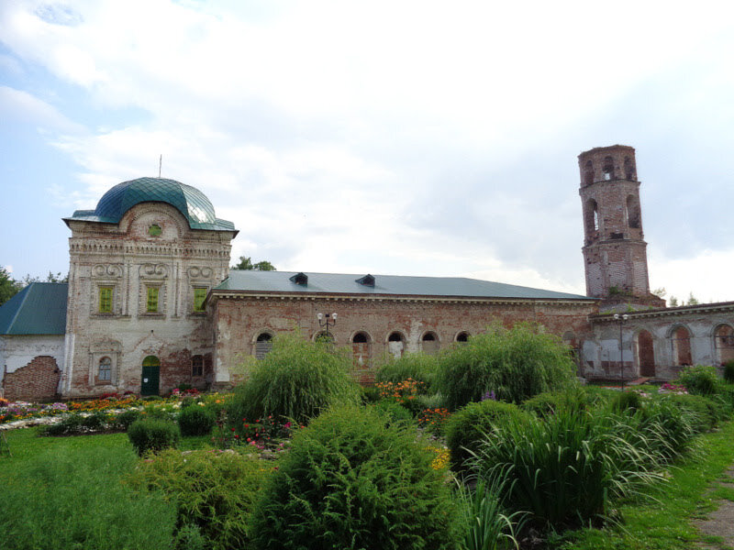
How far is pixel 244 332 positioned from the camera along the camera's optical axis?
22453 millimetres

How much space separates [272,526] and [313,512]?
18.1 inches

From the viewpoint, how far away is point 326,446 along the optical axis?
4125 millimetres

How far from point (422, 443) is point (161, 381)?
2279 cm

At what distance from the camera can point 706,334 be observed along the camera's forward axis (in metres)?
21.5

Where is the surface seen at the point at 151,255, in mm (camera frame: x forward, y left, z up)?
(24750, 11524, 1057)

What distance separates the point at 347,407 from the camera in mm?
5211

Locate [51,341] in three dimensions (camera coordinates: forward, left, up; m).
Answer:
(23.59, 16.09, -3.40)

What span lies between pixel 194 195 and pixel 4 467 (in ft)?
76.0

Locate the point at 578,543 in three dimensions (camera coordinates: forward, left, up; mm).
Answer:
(5070, -2320, -2945)

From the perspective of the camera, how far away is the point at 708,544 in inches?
196

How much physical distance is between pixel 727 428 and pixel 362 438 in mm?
11036

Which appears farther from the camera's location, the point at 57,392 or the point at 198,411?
the point at 57,392

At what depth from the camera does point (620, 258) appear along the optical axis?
31.8 metres

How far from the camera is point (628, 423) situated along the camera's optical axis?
7.79 meters

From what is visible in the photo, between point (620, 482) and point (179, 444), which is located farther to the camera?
point (179, 444)

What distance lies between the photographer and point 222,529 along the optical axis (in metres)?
4.92

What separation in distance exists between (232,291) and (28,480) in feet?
59.3

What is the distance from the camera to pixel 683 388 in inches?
576

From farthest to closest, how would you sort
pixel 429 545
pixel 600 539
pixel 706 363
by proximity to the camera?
pixel 706 363 → pixel 600 539 → pixel 429 545

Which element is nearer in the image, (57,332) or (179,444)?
(179,444)

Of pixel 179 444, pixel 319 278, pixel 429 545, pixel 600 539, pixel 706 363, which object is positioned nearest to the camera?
pixel 429 545

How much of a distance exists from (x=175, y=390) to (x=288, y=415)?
13910mm
